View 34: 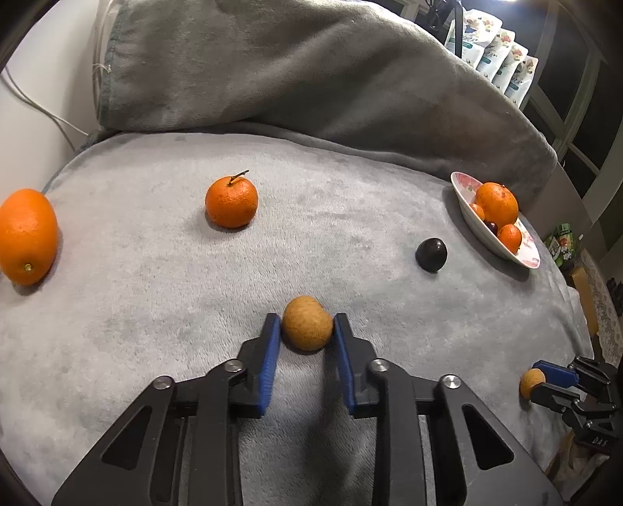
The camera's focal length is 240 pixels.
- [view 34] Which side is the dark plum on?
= right
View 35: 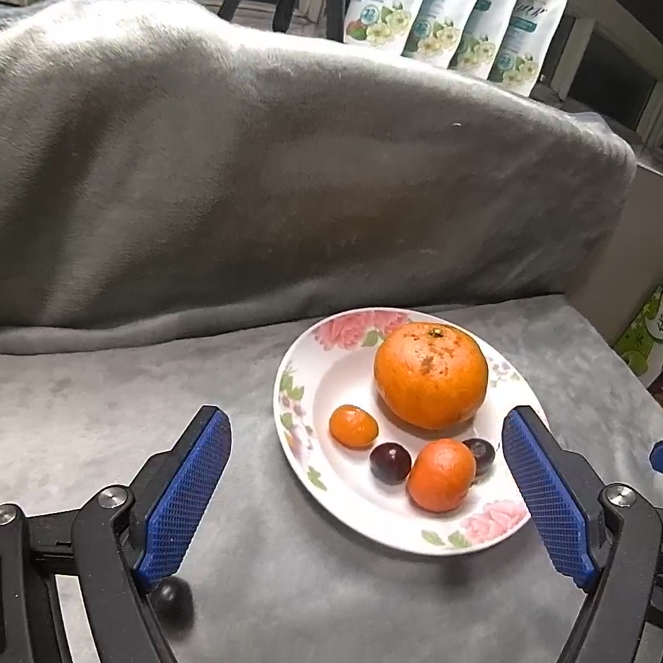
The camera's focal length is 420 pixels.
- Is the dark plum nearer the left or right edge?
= left
